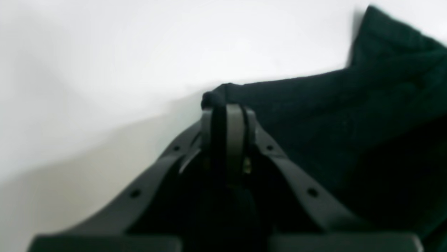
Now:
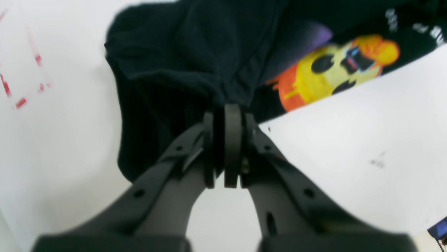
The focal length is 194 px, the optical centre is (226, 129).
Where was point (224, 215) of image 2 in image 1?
out of view
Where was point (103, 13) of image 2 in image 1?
out of view
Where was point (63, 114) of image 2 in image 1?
out of view
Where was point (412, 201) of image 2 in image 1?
out of view
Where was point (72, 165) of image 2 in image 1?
out of view
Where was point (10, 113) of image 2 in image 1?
out of view
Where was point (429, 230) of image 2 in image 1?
out of view
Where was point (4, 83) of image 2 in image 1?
out of view
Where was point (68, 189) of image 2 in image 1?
out of view
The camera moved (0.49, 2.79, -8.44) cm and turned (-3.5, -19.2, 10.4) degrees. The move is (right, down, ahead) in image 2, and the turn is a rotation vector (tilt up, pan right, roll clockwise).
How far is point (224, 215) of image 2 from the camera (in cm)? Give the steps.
Same point in image 1: out of view, so can't triangulate
Estimated depth ≈ 23.3 cm
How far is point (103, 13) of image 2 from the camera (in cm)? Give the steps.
Same point in image 1: out of view, so can't triangulate
Estimated depth ≈ 22.9 cm
